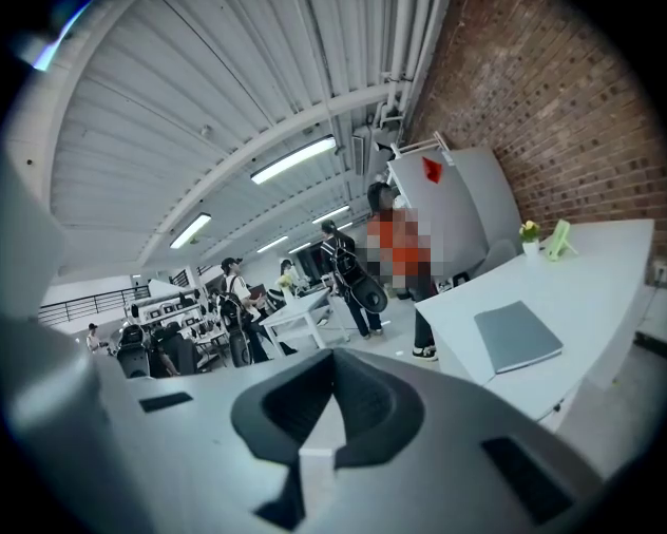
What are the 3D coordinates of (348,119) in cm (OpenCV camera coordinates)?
(22.7, -222.0, 190.6)

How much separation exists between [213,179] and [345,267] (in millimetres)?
2160

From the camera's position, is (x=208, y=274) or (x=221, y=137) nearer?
(x=221, y=137)

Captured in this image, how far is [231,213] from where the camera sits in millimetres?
3035

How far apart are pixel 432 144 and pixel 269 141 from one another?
1.958m

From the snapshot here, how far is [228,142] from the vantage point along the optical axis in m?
1.499

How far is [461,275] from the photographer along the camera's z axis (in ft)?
3.392

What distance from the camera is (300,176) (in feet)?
9.737

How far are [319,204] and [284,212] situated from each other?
0.952m

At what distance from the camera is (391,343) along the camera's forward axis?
1635 mm

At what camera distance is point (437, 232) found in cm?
92.7

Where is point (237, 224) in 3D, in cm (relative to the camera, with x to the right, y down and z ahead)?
(-239.8, -107.5, 361.4)

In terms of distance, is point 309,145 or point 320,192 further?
point 320,192

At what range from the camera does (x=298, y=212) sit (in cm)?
410.6

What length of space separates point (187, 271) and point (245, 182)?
3.375 metres

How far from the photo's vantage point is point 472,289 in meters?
0.536

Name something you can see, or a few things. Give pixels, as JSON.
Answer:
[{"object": "notebook", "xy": [518, 335]}]

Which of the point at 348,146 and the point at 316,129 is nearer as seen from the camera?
the point at 316,129
